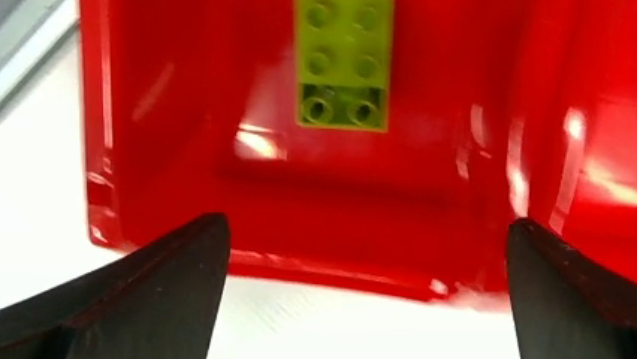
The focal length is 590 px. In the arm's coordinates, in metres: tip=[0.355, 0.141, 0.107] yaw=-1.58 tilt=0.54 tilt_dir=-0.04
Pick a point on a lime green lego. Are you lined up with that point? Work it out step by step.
Lime green lego: at (341, 29)
Where the gripper would land: (366, 134)
Offset right in the image: about -0.007 m
Offset up in the image: about 0.042 m
Image right, in the arm's axes = (cos(yaw), sin(yaw)) = (cos(-1.58), sin(-1.58)) = (-0.009, -1.000)
Image up, in the arm's axes = (-sin(yaw), cos(yaw)) = (1.000, -0.009)
Move = offset right * image right + offset up * image up = -0.007 * (-0.009, -1.000) + 0.042 * (1.000, -0.009) = (0.042, 0.007) m
New position = tip + move = (0.355, 0.141) + (0.042, 0.007) = (0.397, 0.148) m
Length of the move = sqrt(0.042^2 + 0.007^2) = 0.043 m
Lined up (within 0.02 m)? 0.043 >= 0.02, so no
